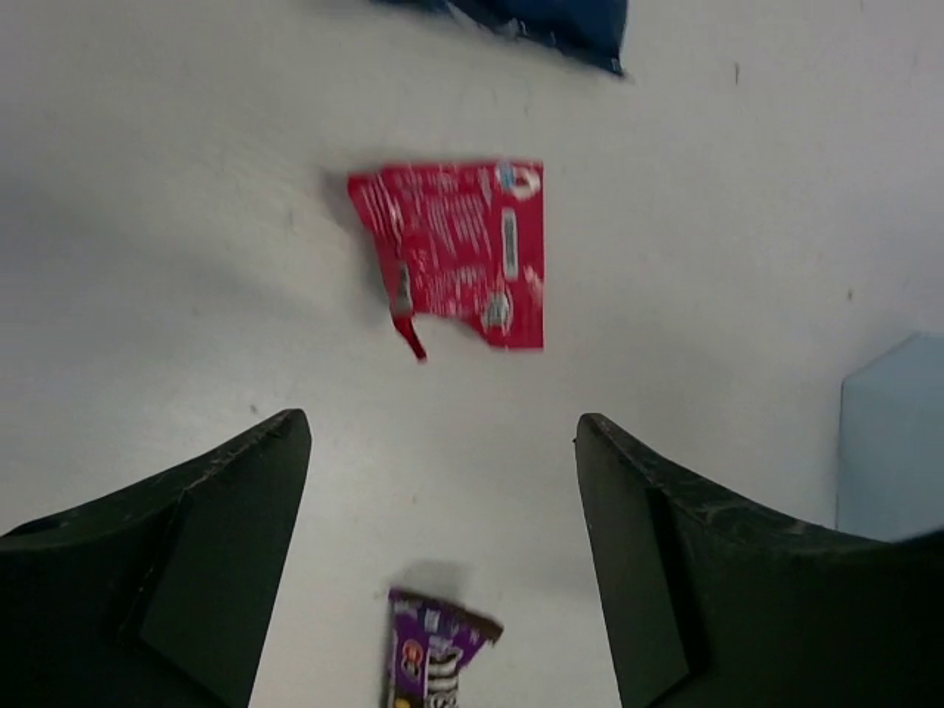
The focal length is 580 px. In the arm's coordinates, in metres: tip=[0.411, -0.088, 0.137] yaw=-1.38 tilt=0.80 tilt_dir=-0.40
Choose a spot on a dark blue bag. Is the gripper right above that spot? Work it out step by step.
Dark blue bag: pixel (584, 30)
Where the gripper would land: (311, 339)
Offset right in the image: about 0.108 m
Offset up in the image: about 0.126 m
Image right, in the arm's axes = (cos(yaw), sin(yaw)) = (cos(-1.38), sin(-1.38)) = (0.190, -0.982)
Image up, in the arm's axes = (-sin(yaw), cos(yaw)) = (0.982, 0.190)
Move = offset right * image right + offset up * image up = 0.108 * (0.190, -0.982) + 0.126 * (0.982, 0.190) = (0.144, -0.082) m
New position = tip + move = (0.411, -0.088) + (0.144, -0.082) = (0.555, -0.170) m
Distance to move = sqrt(0.144^2 + (-0.082)^2) = 0.166 m
Lined up (within 0.02 m)? 0.166 >= 0.02, so no
